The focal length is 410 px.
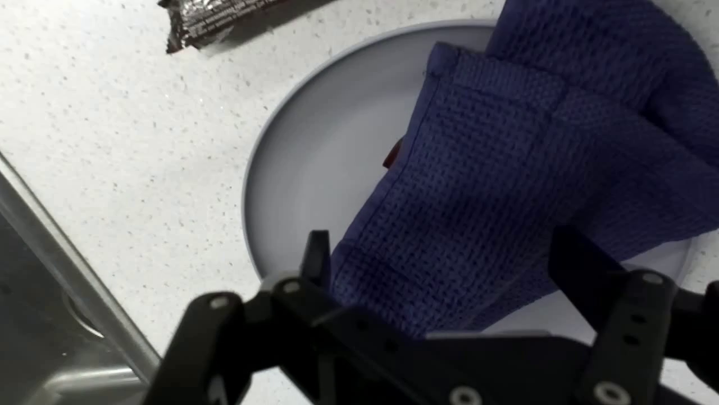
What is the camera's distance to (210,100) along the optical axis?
0.813ft

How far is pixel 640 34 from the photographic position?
17.1 cm

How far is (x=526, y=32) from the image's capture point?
183 millimetres

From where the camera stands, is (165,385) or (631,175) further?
(631,175)

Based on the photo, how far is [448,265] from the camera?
19.7cm

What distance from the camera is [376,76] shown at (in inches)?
8.63

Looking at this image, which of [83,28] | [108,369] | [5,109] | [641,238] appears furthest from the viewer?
[108,369]

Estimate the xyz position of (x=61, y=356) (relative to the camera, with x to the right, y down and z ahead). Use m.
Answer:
(-0.463, 0.244, 0.630)

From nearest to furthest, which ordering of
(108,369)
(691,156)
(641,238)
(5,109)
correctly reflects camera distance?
(691,156), (641,238), (5,109), (108,369)

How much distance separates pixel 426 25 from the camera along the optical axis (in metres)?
0.205

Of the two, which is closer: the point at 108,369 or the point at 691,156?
the point at 691,156

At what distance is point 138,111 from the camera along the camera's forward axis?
0.260 metres

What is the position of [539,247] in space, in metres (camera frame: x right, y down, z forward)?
(0.084, 0.023, 0.195)

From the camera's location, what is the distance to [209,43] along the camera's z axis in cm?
20.9

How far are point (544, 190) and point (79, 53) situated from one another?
0.273m

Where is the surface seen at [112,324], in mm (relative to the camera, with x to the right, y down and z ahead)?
(-227, 114, 372)

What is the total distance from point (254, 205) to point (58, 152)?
0.491 ft

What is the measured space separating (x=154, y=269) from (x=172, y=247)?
0.105 ft

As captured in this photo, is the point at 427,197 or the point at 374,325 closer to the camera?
the point at 374,325

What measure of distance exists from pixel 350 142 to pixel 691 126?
16.7 cm

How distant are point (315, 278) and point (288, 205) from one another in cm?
14.7

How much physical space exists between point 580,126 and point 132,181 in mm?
280

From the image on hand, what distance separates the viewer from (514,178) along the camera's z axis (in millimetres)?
187
